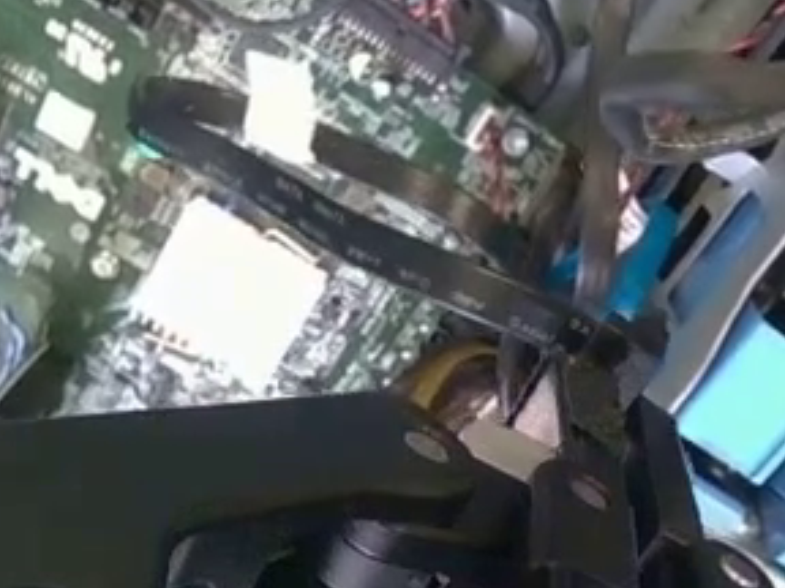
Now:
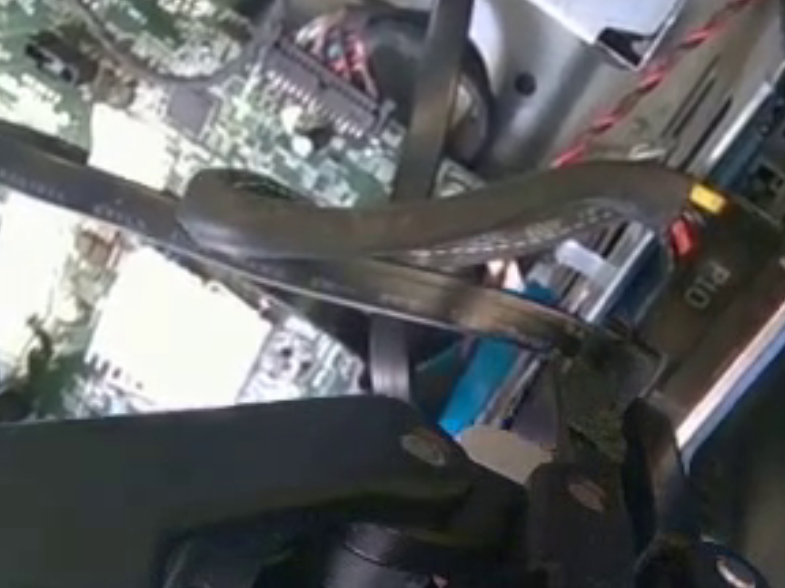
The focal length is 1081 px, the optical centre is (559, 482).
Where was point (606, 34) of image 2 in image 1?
out of view
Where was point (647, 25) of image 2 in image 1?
out of view
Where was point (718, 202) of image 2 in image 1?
out of view
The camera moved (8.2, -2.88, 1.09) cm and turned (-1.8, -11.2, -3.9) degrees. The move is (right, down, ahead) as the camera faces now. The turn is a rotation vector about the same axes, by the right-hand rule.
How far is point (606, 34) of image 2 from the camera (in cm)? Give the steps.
Match in image 1: out of view, so can't triangulate
Depth ≈ 18.7 cm
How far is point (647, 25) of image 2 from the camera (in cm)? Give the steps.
Match in image 1: out of view, so can't triangulate
Depth ≈ 18.5 cm
